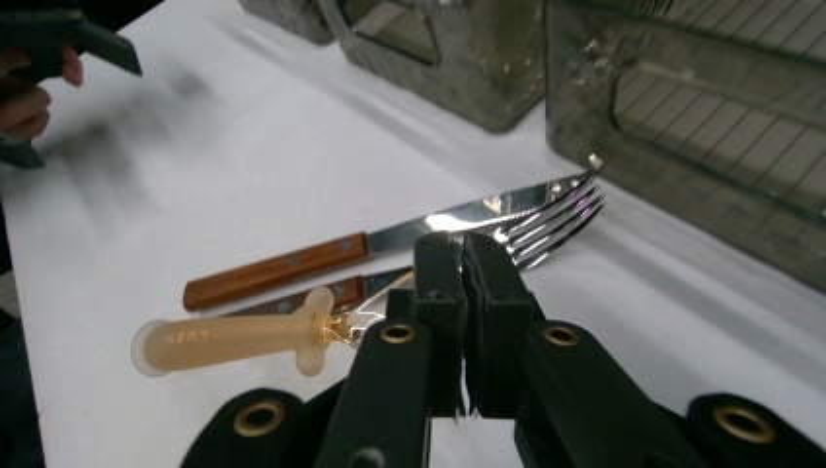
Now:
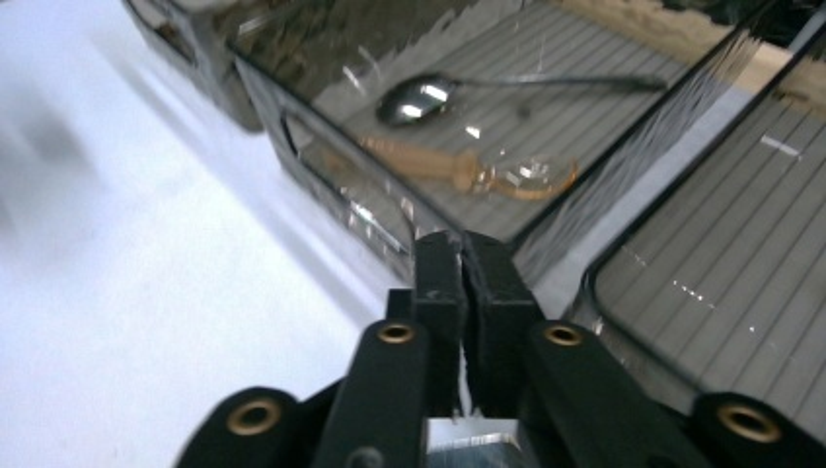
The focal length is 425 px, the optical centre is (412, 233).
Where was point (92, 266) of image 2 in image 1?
[220, 148]
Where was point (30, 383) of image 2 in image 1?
[190, 216]
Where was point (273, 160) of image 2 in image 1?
[341, 59]
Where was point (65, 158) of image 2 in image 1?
[197, 94]
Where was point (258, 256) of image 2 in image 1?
[332, 118]
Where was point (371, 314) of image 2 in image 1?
[419, 135]
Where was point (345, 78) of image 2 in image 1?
out of view
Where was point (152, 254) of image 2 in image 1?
[259, 133]
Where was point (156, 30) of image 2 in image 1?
out of view
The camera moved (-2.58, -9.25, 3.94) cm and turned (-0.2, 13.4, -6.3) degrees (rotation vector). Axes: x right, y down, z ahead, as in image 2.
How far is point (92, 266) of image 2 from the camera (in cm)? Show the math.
Same point in image 1: (220, 148)
Lens distortion: small
With the camera's turn undone = (220, 148) rotated by (0.2, -13.4, 6.3) degrees = (96, 104)
Parallax in y = 104 − 266 = -162 px
Pixels from centre = 104 − 233 = -129 px
Depth = (focal length × move down − pixels from centre × move ahead) / parallax = (425 × (-9.25) − (-129) × 3.94) / (-162) = (-3931.25 − (-508.26)) / (-162) = -3422.99 / (-162) = 21.1 cm
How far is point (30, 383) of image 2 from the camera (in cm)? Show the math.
Same point in image 1: (190, 216)
Lens distortion: small
With the camera's turn undone = (190, 216) rotated by (0.2, -13.4, 6.3) degrees = (47, 177)
Parallax in y = 177 − 383 = -206 px
Pixels from centre = 177 − 233 = -56 px
Depth = (focal length × move down − pixels from centre × move ahead) / parallax = (425 × (-9.25) − (-56) × 3.94) / (-206) = (-3931.25 − (-220.64)) / (-206) = -3710.61 / (-206) = 18.0 cm
